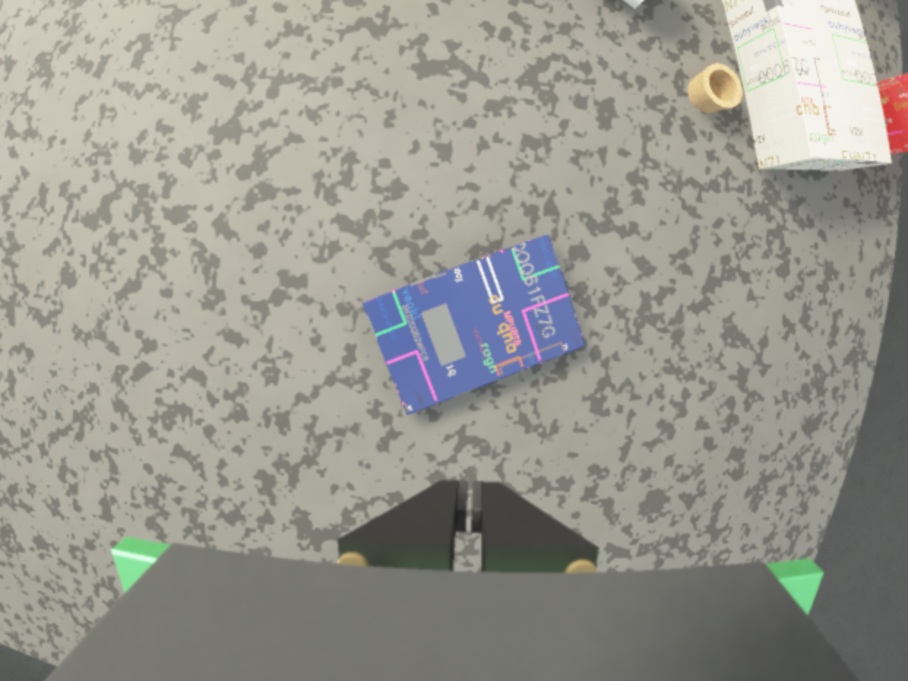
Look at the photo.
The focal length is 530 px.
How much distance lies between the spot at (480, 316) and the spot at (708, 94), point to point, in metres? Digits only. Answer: 0.22
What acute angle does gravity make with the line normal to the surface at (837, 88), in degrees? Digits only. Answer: 0
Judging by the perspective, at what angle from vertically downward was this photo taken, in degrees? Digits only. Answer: 10
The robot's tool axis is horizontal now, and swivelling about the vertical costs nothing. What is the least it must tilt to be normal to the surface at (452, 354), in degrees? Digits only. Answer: 90
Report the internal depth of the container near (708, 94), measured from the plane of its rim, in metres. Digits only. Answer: 0.02
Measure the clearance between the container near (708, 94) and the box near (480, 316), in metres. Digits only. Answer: 0.15
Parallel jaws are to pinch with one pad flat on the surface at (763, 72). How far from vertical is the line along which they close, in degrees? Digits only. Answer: 90
